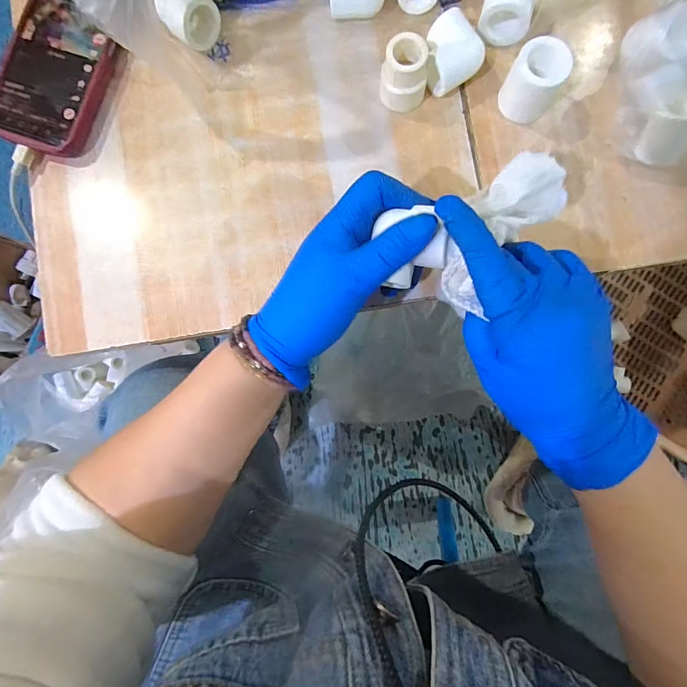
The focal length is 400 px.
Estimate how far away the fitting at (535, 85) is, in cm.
27.5
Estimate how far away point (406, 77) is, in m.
0.265
